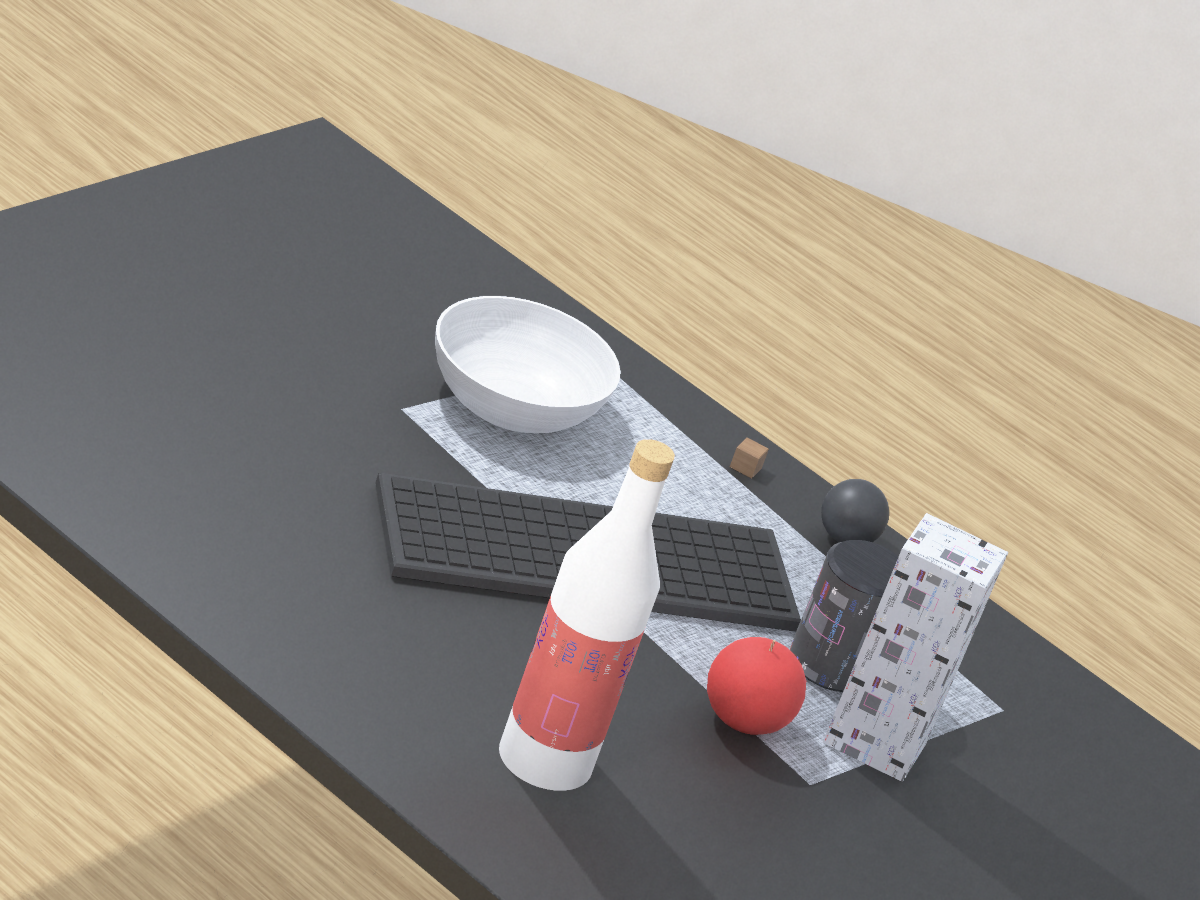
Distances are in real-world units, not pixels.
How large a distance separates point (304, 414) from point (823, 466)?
1947mm

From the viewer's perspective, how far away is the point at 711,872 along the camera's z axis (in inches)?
109.09

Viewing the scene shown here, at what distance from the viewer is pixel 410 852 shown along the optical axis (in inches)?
107.31

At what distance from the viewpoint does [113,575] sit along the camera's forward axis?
2.863 metres

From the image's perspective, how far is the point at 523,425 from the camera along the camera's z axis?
3.153 metres

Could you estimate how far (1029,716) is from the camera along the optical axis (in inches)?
120.57

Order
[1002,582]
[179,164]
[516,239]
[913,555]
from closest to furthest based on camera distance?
[913,555] < [179,164] < [1002,582] < [516,239]

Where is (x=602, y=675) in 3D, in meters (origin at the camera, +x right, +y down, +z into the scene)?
(0.002, 0.171, 2.738)

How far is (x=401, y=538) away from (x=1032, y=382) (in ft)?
8.185

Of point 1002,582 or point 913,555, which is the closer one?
point 913,555

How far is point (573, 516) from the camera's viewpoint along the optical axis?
3083mm

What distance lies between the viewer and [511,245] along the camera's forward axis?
17.191 feet

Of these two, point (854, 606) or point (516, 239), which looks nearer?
point (854, 606)

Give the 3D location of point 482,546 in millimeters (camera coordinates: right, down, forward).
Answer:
(-98, 80, 3008)

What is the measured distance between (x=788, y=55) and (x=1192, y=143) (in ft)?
2.092

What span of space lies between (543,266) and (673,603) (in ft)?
7.315

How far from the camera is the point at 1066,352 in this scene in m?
5.448
